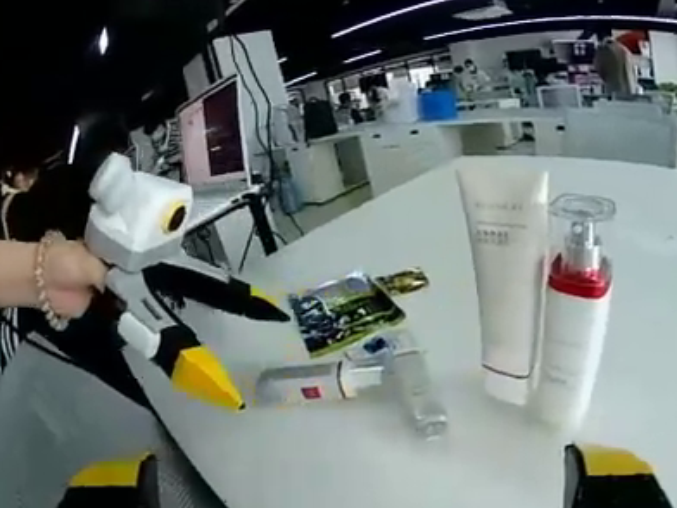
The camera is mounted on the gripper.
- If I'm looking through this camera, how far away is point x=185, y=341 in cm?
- About 21.3 cm
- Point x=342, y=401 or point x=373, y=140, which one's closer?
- Point x=342, y=401
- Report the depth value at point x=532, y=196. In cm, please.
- About 18.4 cm
